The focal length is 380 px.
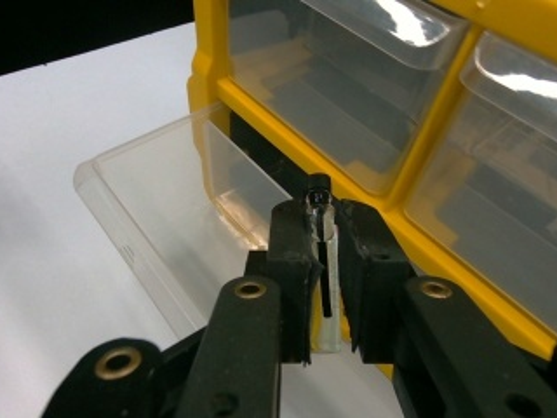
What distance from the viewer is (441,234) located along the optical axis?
0.499ft

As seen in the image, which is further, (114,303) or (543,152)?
(114,303)

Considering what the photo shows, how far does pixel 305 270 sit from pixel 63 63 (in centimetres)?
44.9

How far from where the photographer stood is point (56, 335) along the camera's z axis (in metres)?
0.24

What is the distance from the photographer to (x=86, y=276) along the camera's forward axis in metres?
0.27

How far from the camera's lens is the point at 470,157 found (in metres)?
0.13

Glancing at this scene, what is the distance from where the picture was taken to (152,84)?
0.41 meters

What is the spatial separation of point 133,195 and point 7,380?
0.13m

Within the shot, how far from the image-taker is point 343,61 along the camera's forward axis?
147 millimetres

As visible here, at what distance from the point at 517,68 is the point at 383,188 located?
0.238 ft

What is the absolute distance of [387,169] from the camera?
0.510 ft

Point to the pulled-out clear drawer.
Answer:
(174, 187)

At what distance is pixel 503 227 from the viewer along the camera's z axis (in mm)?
130

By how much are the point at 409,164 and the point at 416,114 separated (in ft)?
0.07

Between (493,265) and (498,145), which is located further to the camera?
(493,265)

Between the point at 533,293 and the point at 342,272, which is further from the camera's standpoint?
the point at 533,293

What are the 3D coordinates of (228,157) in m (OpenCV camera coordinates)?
(-0.029, -0.031, 0.227)

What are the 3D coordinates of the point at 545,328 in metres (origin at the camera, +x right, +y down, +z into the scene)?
(0.099, 0.044, 0.136)
